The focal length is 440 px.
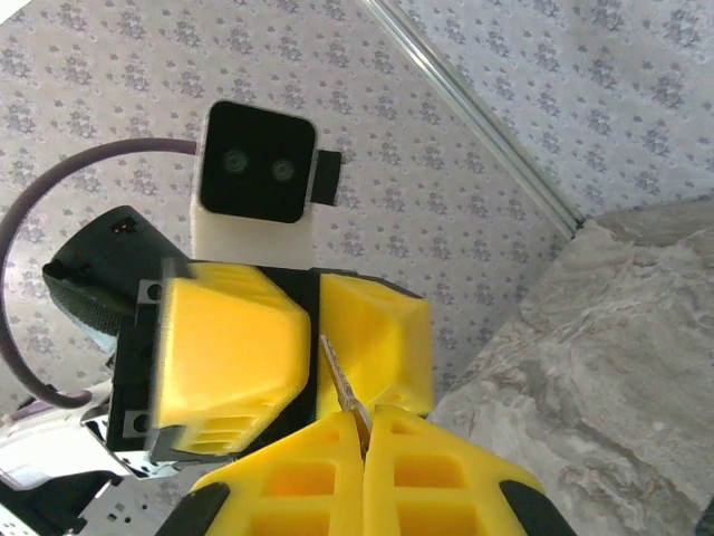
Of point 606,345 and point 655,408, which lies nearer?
point 655,408

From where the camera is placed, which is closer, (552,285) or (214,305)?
(214,305)

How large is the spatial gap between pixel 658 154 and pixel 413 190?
0.392 metres

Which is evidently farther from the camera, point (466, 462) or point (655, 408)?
point (655, 408)

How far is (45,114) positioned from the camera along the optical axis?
2.245 ft

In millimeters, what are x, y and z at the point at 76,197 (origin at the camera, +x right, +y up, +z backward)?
(-455, 115, -696)

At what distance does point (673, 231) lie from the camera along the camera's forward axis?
0.618 meters

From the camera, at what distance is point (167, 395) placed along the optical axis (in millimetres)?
94

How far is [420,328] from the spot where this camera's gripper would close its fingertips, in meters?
0.031

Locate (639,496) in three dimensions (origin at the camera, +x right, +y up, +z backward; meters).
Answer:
(0.253, -0.205, -0.388)

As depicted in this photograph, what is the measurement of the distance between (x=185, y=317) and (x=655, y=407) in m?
0.501

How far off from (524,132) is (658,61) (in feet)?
0.922

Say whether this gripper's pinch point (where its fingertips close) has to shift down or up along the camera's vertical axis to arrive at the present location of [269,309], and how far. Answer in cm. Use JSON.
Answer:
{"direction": "up", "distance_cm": 2.7}

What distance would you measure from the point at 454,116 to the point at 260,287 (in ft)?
2.714

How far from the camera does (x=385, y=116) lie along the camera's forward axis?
32.25 inches

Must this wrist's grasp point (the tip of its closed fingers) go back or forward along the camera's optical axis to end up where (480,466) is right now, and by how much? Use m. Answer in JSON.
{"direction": "back", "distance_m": 0.026}

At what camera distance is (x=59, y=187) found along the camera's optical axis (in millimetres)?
691

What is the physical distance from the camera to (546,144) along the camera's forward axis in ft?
2.631

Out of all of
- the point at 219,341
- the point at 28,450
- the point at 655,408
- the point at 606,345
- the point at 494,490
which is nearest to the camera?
the point at 494,490

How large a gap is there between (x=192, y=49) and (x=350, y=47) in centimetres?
28.0

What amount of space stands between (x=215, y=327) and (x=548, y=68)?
73.7 cm

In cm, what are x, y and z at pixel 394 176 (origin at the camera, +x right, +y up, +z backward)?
(6.8, 17.2, -82.2)

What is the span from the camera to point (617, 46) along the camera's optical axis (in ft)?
1.861

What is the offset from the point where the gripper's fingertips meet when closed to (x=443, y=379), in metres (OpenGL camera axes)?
(0.163, -0.178, -0.747)

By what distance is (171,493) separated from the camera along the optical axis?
702mm

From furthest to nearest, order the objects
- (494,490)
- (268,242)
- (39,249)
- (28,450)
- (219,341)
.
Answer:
(39,249)
(28,450)
(268,242)
(219,341)
(494,490)

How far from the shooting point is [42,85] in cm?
68.5
